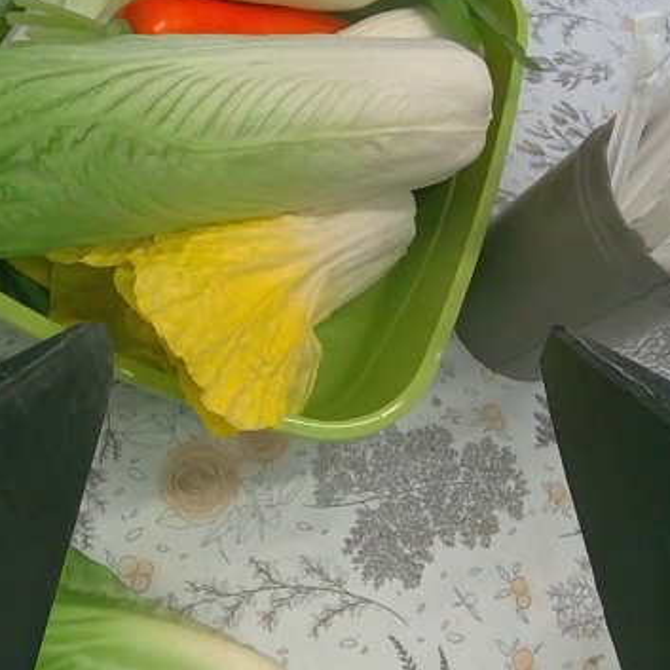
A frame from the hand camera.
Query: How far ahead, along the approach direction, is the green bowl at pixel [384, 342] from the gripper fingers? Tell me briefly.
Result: Close to 14.3 cm.
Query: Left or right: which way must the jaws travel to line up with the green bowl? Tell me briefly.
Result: Right for the green bowl.
